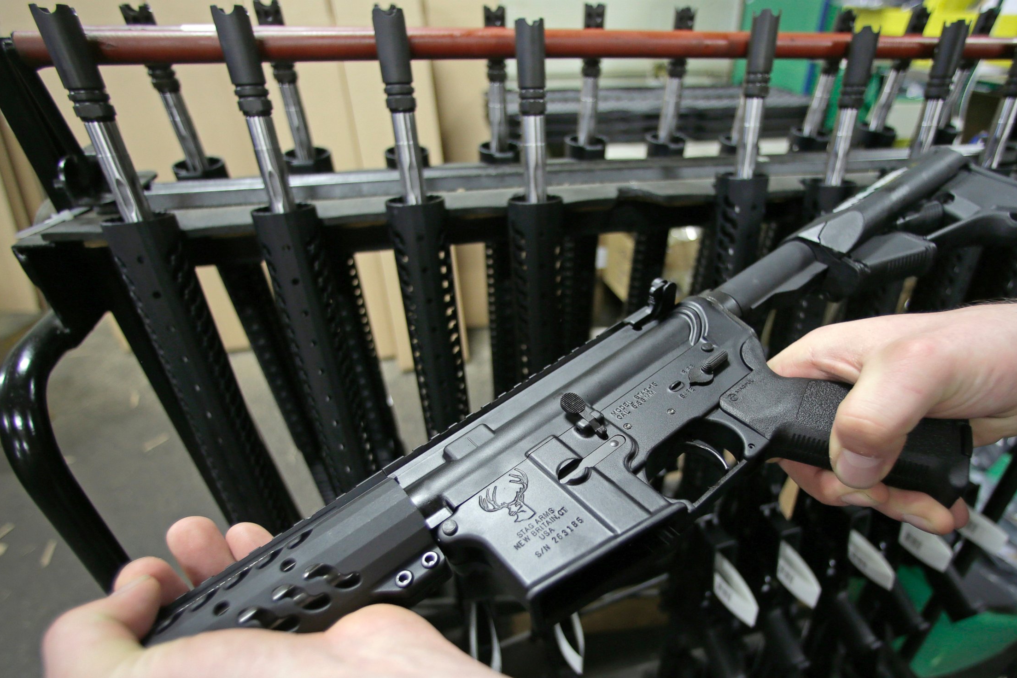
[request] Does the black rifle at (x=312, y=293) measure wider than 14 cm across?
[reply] Nope.
